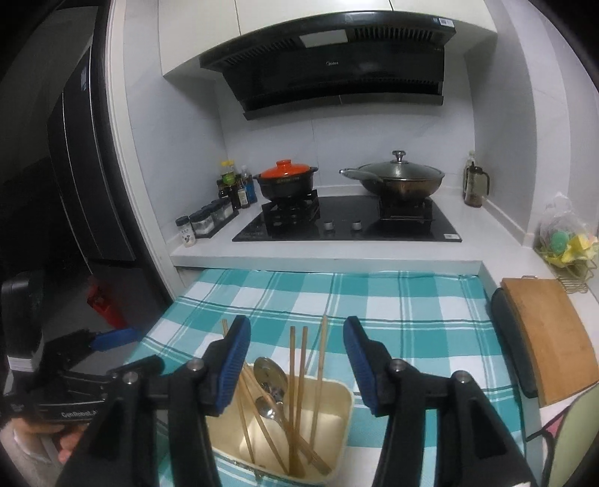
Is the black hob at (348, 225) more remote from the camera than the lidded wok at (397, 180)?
yep
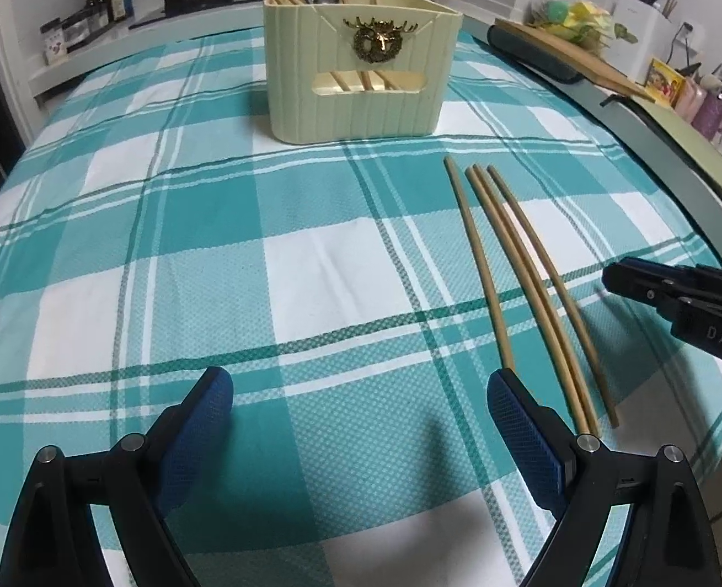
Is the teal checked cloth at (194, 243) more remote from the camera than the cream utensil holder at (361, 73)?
nope
